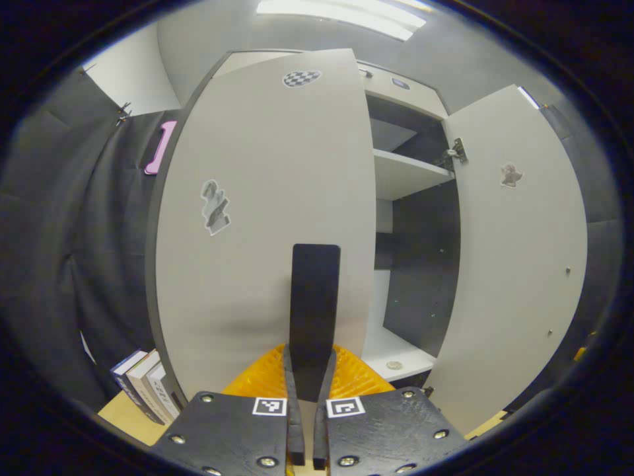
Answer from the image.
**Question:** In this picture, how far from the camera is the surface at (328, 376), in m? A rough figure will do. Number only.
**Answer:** 0.10

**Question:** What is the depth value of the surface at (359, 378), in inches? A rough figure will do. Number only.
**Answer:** 4

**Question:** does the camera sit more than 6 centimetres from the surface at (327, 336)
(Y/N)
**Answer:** Y

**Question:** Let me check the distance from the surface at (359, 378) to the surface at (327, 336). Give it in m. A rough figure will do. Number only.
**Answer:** 0.04

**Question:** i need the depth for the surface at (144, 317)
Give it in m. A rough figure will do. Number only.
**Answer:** 0.58

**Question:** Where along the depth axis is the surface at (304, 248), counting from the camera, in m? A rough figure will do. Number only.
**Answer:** 0.13

